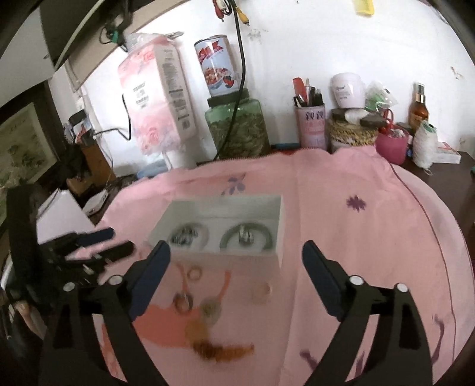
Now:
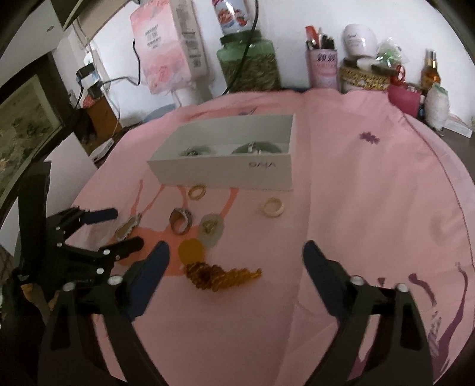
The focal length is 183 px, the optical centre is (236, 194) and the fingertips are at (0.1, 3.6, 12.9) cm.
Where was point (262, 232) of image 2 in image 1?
[254, 314]
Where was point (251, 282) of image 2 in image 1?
[246, 354]
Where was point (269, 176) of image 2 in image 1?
[258, 266]
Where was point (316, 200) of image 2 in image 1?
[303, 278]
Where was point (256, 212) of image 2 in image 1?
[248, 296]
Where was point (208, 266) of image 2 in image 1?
[210, 343]
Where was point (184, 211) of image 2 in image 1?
[185, 295]
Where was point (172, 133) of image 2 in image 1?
[166, 208]
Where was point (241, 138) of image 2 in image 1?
[232, 218]
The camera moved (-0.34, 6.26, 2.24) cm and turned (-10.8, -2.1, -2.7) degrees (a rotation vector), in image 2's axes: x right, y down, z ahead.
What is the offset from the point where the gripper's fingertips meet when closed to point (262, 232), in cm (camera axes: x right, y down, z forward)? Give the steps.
Match in image 1: (254, 314)
Lens distortion: too large to triangulate
Depth by eye: about 16.2 cm
Right of the camera: about 2.4 cm
Down from the camera: about 3.5 cm
Offset = (right, down, depth) - fingertips = (2.4, 3.5, 16.2) - (0.1, 3.6, 12.9) = (2.3, -0.1, 3.3) cm
Between the fingers? no
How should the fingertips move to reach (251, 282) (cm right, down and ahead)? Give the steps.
Match in image 1: (246, 354)
Lens distortion: too large to triangulate
Depth by eye: about 13.2 cm
Right of the camera: about 1.2 cm
Down from the camera: about 7.0 cm
Offset = (right, down, depth) - fingertips = (1.2, 7.0, 13.2) - (0.1, 3.6, 12.9) = (1.1, 3.4, 0.3) cm
Between the fingers? no
